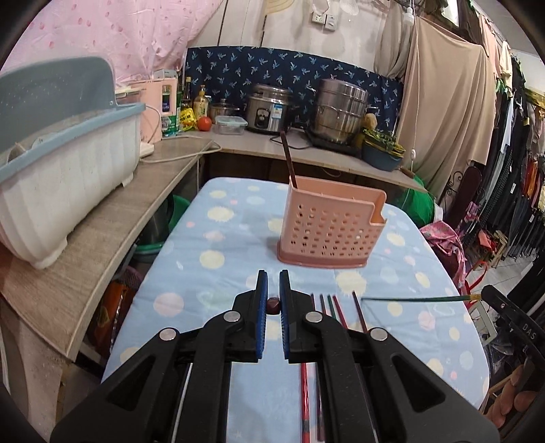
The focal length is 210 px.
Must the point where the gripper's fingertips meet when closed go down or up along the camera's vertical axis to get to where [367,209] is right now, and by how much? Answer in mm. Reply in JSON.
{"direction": "up", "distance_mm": 53}

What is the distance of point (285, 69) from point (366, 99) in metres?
0.530

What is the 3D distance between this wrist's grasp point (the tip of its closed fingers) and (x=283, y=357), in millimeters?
181

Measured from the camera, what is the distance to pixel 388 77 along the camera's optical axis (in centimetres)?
102.7

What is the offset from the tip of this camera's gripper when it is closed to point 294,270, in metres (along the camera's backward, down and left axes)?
(-0.239, 0.055, -0.039)

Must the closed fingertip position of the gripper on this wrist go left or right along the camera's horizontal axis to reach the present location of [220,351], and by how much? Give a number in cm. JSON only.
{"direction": "left", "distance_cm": 1.6}

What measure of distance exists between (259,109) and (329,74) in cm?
56.2

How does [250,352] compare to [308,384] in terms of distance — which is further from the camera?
[308,384]

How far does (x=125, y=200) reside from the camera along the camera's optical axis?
34.8 cm

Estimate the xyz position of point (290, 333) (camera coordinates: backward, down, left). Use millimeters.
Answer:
(-68, 40, -6)

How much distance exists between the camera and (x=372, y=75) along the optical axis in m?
1.021

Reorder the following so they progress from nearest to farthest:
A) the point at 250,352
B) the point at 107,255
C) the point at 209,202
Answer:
1. the point at 250,352
2. the point at 107,255
3. the point at 209,202

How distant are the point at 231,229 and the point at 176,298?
194mm

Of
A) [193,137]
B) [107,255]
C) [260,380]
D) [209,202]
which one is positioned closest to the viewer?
[260,380]

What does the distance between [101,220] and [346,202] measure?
1.393 feet

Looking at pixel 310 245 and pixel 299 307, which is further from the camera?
pixel 310 245

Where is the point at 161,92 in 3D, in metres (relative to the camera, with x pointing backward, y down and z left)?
(-0.575, -0.467, 0.404)

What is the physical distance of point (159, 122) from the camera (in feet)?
2.065

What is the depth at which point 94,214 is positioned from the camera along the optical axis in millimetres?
293

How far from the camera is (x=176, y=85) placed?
0.591m

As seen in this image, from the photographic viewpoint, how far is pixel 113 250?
0.803 ft

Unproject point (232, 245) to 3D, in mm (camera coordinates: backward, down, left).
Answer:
(-397, 48, 78)

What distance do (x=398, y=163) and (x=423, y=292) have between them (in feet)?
2.566

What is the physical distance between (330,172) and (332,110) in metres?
0.307

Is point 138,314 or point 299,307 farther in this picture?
point 138,314

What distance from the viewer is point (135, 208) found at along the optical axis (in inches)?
13.21

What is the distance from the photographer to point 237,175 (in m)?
0.953
